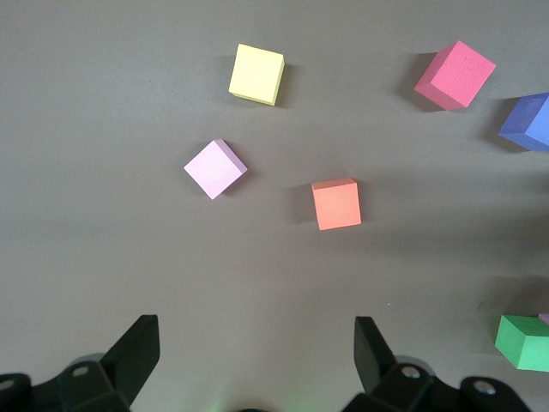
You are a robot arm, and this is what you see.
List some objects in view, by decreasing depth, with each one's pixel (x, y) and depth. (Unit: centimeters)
1. green cube: [524, 341], 51.1 cm
2. light purple cube: [216, 167], 47.2 cm
3. orange cube: [336, 201], 47.0 cm
4. blue cube: [527, 125], 44.4 cm
5. yellow cube: [256, 75], 43.8 cm
6. pink cube: [456, 73], 42.7 cm

